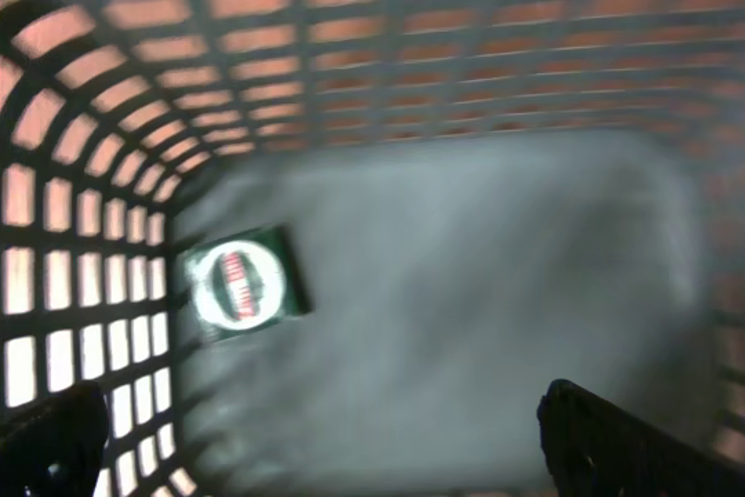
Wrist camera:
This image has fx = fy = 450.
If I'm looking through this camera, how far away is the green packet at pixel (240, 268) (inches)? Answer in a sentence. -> That's 11 inches.
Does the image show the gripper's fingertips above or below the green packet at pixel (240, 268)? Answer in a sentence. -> In the image, the gripper's fingertips are below the green packet at pixel (240, 268).
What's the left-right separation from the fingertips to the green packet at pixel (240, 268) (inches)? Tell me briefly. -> Best guess: 2 inches left.
